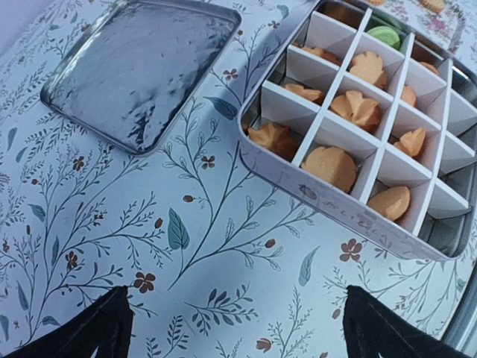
In the camera image, which side of the hand is the divided tin seen at x=434, y=230 on: right or left? Right.
Relative to the divided tin seen at x=434, y=230, how far left/right, up/down and forward/back is the green cookie seen at x=384, y=33, using the camera's directions? Left: 3.7 centimetres; up: 17.3 centimetres; forward: 0.8 centimetres.
